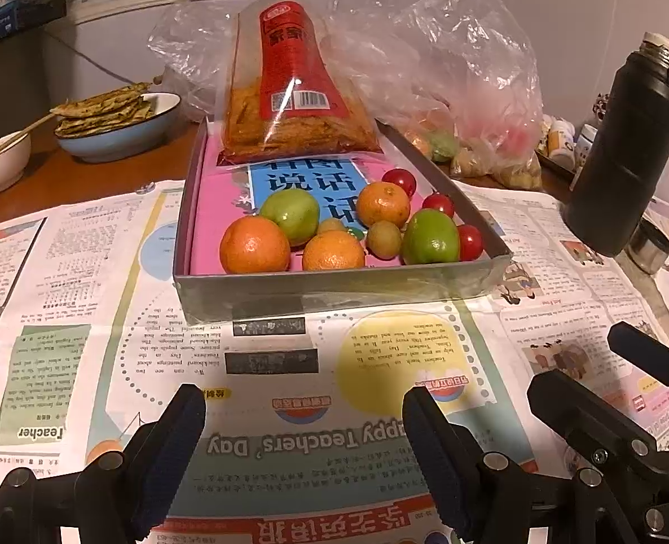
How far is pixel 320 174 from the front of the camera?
1.117ft

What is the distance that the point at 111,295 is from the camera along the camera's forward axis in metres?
0.203

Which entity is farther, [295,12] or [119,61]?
[119,61]

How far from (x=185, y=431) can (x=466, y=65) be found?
0.406 meters

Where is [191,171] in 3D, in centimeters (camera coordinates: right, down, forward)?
(-12.2, -8.9, 27.5)

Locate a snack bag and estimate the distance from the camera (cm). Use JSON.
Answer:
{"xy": [295, 95], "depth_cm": 32.5}

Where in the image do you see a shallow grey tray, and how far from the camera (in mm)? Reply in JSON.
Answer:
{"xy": [343, 293], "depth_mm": 208}

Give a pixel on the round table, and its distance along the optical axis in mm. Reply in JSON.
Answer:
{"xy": [111, 171], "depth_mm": 339}

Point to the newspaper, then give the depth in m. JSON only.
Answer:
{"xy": [49, 365], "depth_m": 0.155}

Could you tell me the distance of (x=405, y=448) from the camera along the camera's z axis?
15.9 cm

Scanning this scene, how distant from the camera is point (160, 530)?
0.107 m

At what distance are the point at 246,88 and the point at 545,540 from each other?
1.520 feet

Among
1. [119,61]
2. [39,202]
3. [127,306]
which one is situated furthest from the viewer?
[119,61]

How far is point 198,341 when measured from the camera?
19.0cm

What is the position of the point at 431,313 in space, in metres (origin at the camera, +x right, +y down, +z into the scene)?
(0.067, 0.028, 0.233)

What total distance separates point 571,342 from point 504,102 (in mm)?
267

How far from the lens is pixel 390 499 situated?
0.451 feet

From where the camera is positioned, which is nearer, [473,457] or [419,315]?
[473,457]

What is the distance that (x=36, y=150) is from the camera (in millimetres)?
391

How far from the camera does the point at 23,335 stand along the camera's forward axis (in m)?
0.164

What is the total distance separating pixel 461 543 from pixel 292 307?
16.3cm

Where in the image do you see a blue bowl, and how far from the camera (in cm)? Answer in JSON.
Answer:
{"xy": [120, 131], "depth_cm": 32.3}
